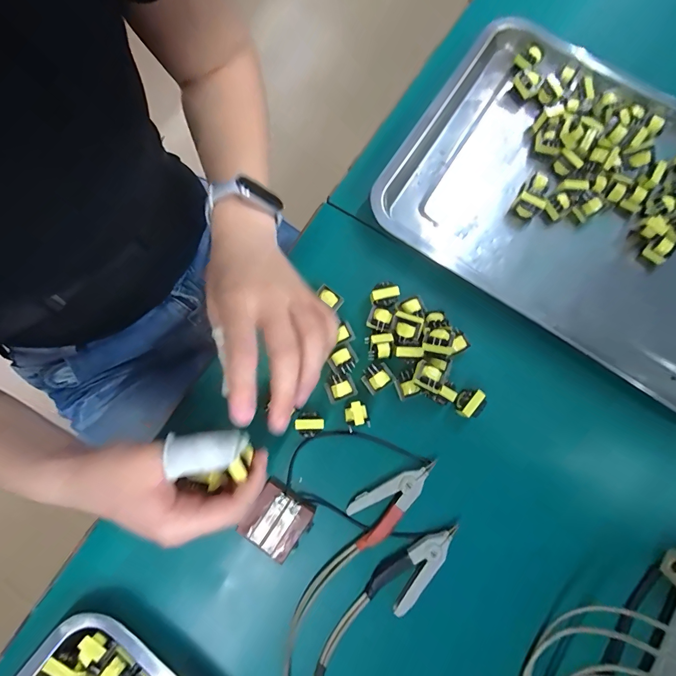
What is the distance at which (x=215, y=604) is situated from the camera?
315 mm

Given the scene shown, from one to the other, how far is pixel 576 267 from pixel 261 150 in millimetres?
335

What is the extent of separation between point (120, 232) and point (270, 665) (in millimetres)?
456

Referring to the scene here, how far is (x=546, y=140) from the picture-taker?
374 millimetres

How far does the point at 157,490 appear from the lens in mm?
240

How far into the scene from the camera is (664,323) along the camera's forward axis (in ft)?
1.150

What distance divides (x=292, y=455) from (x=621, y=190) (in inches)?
15.71

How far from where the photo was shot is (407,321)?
32.0 cm

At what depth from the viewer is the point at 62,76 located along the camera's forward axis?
346 mm

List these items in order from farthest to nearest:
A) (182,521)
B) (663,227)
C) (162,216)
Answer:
(162,216)
(663,227)
(182,521)

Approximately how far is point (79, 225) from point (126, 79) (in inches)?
6.26

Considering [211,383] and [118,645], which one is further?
[211,383]

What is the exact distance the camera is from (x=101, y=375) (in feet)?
1.447

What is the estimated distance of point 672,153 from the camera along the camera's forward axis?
15.33 inches

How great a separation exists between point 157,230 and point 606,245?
496 mm

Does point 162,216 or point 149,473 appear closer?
point 149,473

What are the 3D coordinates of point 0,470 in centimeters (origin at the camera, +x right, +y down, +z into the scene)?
(-24.4, 9.6, 26.5)

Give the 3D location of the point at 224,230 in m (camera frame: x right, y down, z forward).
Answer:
(-0.089, -0.085, 0.287)

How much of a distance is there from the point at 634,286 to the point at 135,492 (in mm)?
468

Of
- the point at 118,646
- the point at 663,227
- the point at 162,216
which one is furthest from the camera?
the point at 162,216

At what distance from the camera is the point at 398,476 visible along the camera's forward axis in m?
0.318

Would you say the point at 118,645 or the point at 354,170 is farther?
the point at 354,170

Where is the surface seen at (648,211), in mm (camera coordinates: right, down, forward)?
(304, -124, 359)
